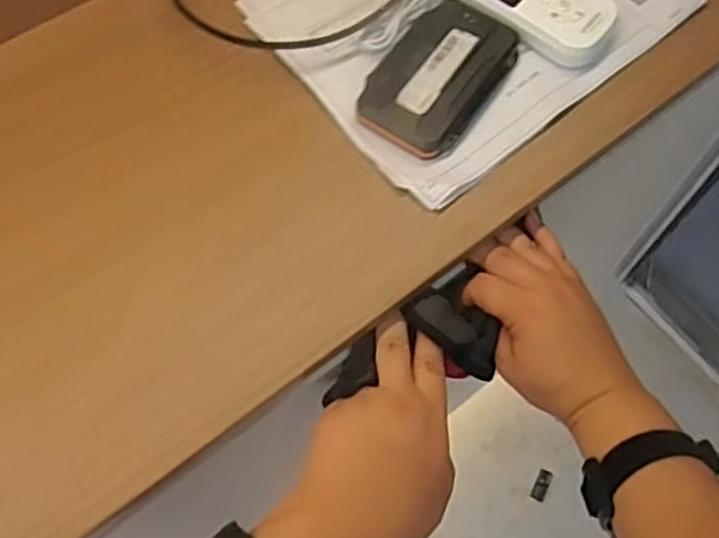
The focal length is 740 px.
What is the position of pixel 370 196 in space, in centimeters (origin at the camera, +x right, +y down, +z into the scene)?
(0.7, -4.9, 49.2)

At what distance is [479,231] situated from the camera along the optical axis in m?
0.483

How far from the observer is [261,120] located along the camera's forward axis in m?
0.520

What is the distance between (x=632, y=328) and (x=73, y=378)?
52.53 inches

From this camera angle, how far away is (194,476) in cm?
49.7

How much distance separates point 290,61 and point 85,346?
0.237 m

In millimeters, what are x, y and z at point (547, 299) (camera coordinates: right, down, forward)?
(123, 19, 481)

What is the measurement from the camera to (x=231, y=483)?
50.3 cm

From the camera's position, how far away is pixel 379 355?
18.59 inches

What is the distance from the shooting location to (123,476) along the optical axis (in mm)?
432

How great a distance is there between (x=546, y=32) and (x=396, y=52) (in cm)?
11.1

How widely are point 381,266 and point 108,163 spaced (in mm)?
202

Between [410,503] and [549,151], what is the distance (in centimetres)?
25.1

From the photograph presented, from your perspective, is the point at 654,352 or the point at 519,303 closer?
the point at 519,303

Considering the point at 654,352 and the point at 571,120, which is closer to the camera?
the point at 571,120

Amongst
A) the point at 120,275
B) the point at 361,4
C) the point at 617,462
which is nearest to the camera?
the point at 617,462

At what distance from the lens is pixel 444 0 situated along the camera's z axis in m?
0.539

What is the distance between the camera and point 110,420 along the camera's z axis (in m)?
0.444

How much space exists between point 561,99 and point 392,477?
0.292 metres

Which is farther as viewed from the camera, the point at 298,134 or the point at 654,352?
the point at 654,352

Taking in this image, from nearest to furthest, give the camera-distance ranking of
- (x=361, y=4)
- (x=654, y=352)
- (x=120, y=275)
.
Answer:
(x=120, y=275), (x=361, y=4), (x=654, y=352)

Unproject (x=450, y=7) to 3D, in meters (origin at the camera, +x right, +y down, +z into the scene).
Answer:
(0.068, -0.195, 0.535)

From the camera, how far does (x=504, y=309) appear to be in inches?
19.24
